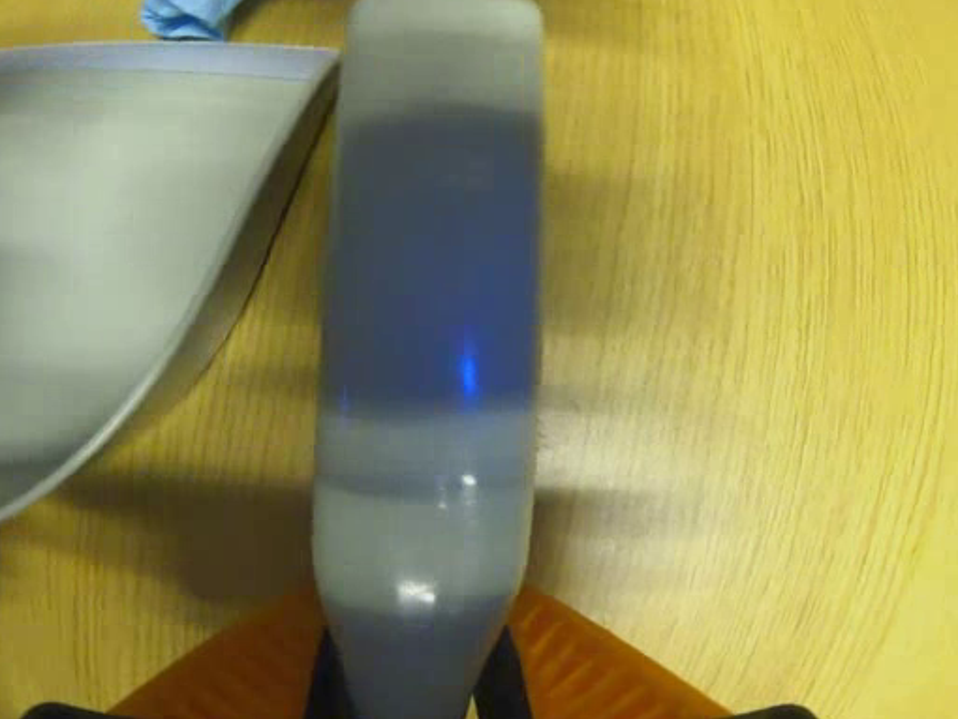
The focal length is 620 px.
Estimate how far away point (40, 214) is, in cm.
17.5
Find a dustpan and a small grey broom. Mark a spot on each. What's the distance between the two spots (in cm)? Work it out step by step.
Dustpan: pixel (10, 284), depth ≈ 17.6 cm
Small grey broom: pixel (431, 301), depth ≈ 8.0 cm
Offset in the image plane ≈ 13.6 cm
Depth offset = 17.6 − 8.0 = 9.6 cm
Distance = √(offset in the image plane² + depth offset²) = √(13.6² + 9.6²) = 16.6 cm
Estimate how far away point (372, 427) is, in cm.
8.4
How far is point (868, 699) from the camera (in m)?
0.148
